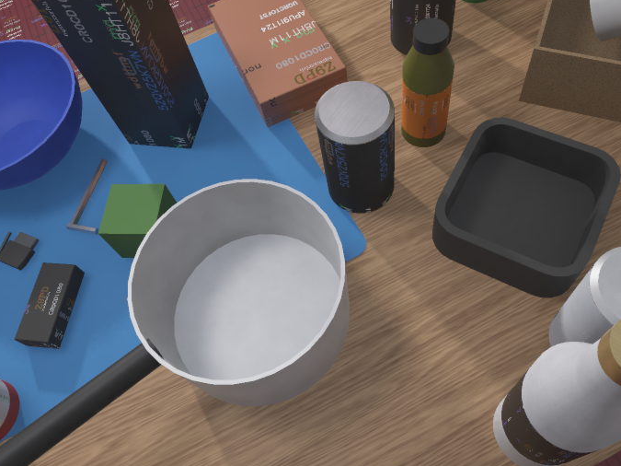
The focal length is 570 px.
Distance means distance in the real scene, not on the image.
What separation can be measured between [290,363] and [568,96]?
1.283ft

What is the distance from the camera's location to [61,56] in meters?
0.60

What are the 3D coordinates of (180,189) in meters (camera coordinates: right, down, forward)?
(-0.136, -0.046, 0.597)

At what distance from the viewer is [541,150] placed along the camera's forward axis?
531 mm

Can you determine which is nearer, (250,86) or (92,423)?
(92,423)

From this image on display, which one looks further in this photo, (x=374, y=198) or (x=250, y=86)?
(x=250, y=86)

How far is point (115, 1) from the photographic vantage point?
0.45 metres

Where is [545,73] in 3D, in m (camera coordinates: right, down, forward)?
(0.230, -0.156, 0.549)

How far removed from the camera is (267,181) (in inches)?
18.63

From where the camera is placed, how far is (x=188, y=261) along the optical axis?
1.741ft

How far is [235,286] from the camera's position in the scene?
533 mm

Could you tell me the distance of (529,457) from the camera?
39.7cm

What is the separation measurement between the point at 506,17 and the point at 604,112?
16.9cm

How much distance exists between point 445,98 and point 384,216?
0.12 m

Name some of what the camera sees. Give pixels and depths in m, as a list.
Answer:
- pot [212, 313]: 0.524 m
- box [123, 40]: 0.483 m

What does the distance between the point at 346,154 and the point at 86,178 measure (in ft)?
1.03

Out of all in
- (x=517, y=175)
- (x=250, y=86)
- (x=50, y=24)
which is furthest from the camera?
(x=250, y=86)

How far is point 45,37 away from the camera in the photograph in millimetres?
1949
